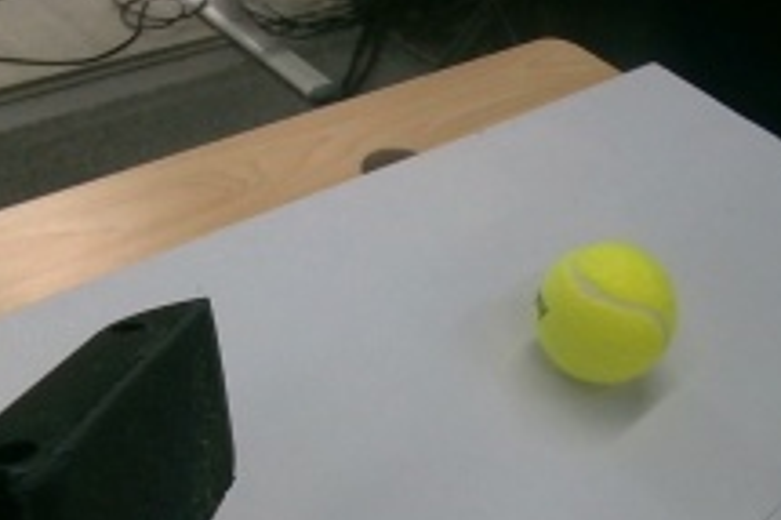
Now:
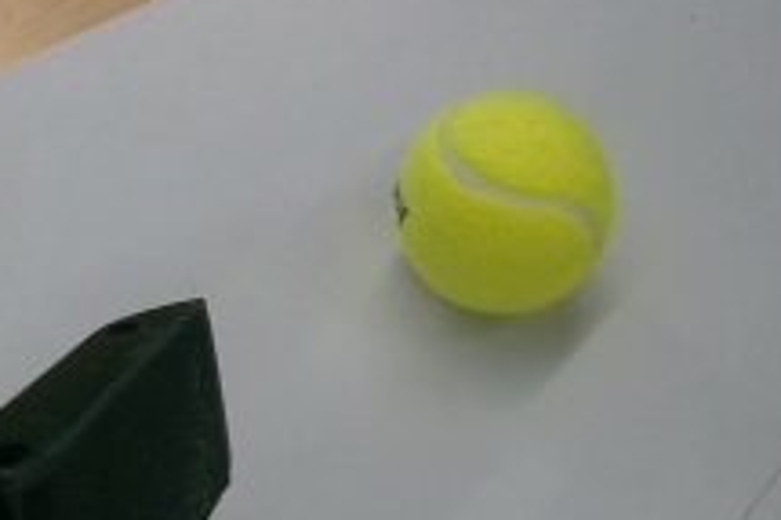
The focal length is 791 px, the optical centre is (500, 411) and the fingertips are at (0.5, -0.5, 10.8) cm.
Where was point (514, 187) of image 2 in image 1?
[617, 298]
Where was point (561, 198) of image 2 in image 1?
[646, 307]
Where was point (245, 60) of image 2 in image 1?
[423, 216]
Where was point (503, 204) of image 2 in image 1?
[610, 307]
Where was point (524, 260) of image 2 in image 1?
[621, 343]
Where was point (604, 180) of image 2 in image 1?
[673, 299]
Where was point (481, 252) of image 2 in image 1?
[594, 336]
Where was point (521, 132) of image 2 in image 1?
[624, 266]
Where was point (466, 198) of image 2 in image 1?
[587, 302]
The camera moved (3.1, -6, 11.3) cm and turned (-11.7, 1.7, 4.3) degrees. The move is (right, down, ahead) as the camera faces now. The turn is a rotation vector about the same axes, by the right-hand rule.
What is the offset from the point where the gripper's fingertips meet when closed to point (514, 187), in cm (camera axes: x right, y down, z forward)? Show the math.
In image 1: (617, 298)
Lens distortion: small
Without the rotation = (617, 298) rotated by (11.7, -1.7, -4.3) degrees = (583, 118)
Shift in x = 583 - 514 = 69 px
Pixels from centre = 583 - 500 = 83 px
Depth = (focal length × move right - pixels from centre × move ahead) / shift = (791 × 3.1 - 83 × 11.3) / 69 = (2452.1 - 937.9) / 69 = 1514.2 / 69 = 21.9 cm
Right of the camera = (x - centre x) × depth / focal length = (514 - 500) × 21.9 / 791 = 0.4 cm
Down from the camera = (y - centre y) × depth / focal length = (187 - 411) × 21.9 / 791 = -6.2 cm
Offset = (right, down, depth) - fingertips = (0.4, -6.2, 21.9) - (0.5, -0.5, 10.8) = (-0.1, -5.7, 11.1) cm
Between the fingers? no
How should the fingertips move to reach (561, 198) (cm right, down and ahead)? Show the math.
In image 1: (646, 307)
Lens distortion: small
Without the rotation = (646, 307) rotated by (11.7, -1.7, -4.3) degrees = (614, 126)
Shift in y = 126 - 198 = -72 px
Pixels from centre = 126 - 411 = -285 px
Depth = (focal length × move down - pixels from centre × move ahead) / shift = (791 × (-6) - (-285) × 11.3) / (-72) = (-4746 - (-3220.5)) / (-72) = -1525.5 / (-72) = 21.2 cm
Right of the camera = (x - centre x) × depth / focal length = (561 - 500) × 21.2 / 791 = 1.6 cm
Down from the camera = (y - centre y) × depth / focal length = (198 - 411) × 21.2 / 791 = -5.7 cm
Offset = (right, down, depth) - fingertips = (1.6, -5.7, 21.2) - (0.5, -0.5, 10.8) = (1.1, -5.2, 10.4) cm
Between the fingers? no
